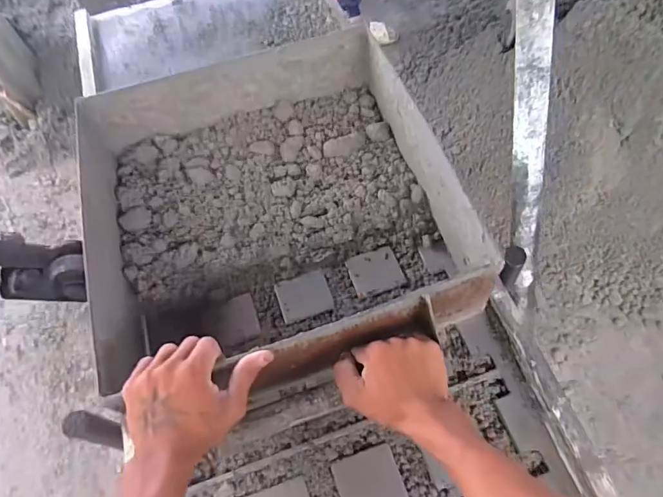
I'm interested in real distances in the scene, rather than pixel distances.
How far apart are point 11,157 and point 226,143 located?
1736 millimetres

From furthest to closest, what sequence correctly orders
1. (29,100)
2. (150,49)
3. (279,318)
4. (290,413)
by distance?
1. (29,100)
2. (150,49)
3. (279,318)
4. (290,413)

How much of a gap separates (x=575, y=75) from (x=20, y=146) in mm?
2164

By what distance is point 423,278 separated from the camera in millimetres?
682

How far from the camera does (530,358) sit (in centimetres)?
57.4

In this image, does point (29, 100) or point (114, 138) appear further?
point (29, 100)

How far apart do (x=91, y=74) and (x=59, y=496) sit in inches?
44.59

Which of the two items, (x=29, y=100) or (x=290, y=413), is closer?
(x=290, y=413)

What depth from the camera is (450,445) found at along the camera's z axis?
42.3cm

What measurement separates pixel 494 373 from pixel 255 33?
0.808 metres

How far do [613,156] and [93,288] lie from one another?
5.045 ft

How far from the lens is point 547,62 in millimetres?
555

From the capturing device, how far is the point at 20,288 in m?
0.660

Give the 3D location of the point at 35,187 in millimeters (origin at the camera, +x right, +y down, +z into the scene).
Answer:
(-1219, -252, 2059)

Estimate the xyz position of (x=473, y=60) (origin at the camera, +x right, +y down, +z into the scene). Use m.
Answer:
(0.562, -0.743, 1.889)

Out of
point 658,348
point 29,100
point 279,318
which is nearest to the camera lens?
point 279,318

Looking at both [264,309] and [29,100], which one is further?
[29,100]

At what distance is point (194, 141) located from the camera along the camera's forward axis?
78.7 centimetres

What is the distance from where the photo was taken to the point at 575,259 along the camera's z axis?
1.528m

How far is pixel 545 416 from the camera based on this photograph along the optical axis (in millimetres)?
560

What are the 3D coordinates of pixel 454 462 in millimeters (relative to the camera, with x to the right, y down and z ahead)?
(109, 191, 418)

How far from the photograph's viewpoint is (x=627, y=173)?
1489mm

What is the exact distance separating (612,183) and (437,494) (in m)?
1.337
